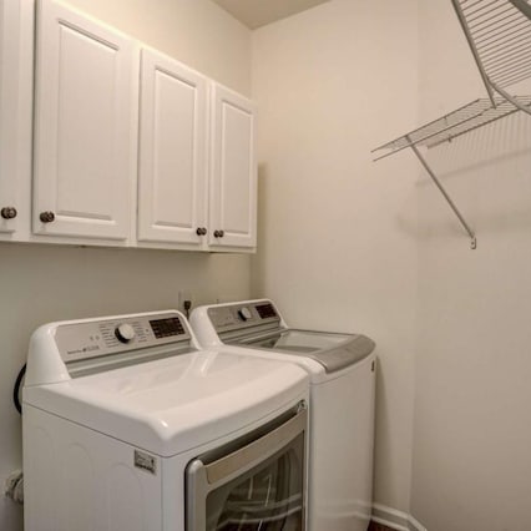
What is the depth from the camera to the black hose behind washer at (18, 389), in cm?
137.9
